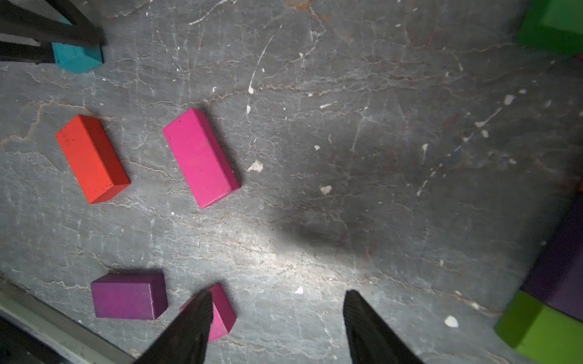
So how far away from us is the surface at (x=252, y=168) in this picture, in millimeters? 150 millimeters.
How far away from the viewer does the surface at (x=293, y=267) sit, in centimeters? 15.0 centimeters.
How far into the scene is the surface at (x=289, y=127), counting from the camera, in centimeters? 14.3 centimeters.
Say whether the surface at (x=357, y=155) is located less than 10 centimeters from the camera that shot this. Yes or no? No.
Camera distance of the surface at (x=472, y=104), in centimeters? 12.2 centimeters.
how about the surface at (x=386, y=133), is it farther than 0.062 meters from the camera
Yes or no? Yes.
